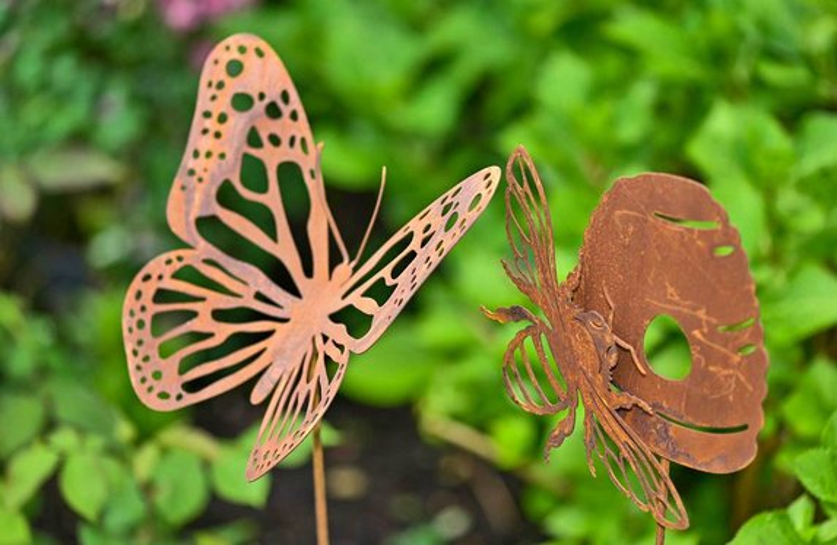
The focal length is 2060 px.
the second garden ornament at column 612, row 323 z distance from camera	67 centimetres
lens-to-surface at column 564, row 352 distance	67 centimetres
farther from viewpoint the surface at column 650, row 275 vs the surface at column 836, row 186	the surface at column 836, row 186
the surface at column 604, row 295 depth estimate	67 centimetres
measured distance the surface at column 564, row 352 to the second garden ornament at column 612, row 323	2 centimetres
